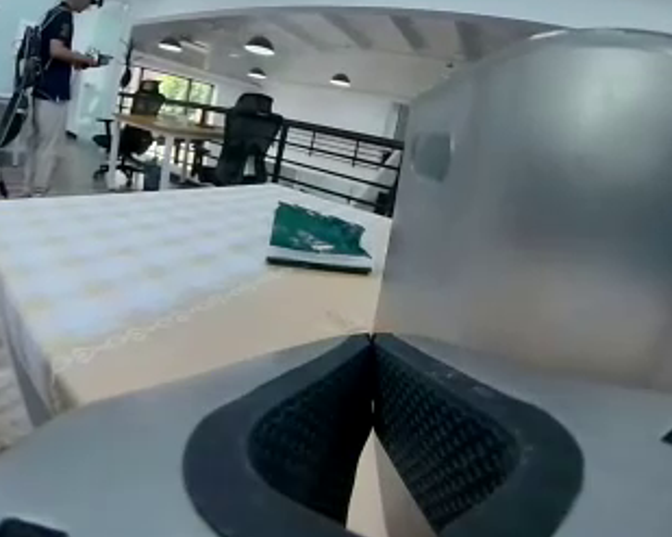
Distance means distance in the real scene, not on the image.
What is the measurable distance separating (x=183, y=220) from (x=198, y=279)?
0.236 metres

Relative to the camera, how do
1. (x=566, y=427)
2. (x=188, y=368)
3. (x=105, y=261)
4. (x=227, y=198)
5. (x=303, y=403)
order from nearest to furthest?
(x=566, y=427) < (x=303, y=403) < (x=188, y=368) < (x=105, y=261) < (x=227, y=198)

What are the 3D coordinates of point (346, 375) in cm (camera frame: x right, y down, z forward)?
(0.3, 3.2, 10.1)

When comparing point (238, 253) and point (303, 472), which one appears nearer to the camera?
point (303, 472)

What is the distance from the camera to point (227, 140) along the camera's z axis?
8.364 ft

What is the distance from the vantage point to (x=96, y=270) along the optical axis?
0.422 meters

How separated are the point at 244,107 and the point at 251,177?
595 mm

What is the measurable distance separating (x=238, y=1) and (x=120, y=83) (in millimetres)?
2159

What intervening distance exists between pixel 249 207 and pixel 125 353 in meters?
0.565

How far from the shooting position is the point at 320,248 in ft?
1.855

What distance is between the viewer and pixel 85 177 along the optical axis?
3.181 m

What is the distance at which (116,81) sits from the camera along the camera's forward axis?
373.2 cm

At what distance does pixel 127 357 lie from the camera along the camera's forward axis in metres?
0.311

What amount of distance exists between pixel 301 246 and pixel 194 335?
9.44 inches

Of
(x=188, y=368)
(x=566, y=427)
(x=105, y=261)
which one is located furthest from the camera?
(x=105, y=261)

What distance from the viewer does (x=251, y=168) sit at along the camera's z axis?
105.47 inches

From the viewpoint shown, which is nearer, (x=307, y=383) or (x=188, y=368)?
(x=307, y=383)

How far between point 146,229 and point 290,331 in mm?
367

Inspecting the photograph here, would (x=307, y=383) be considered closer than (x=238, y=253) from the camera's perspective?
Yes

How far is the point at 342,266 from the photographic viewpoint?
0.564m

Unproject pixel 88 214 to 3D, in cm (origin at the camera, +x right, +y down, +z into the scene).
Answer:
(-48.0, -7.9, 56.1)

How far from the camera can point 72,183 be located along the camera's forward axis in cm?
291.4

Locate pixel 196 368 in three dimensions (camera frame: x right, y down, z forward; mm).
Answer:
(-137, 103, 326)
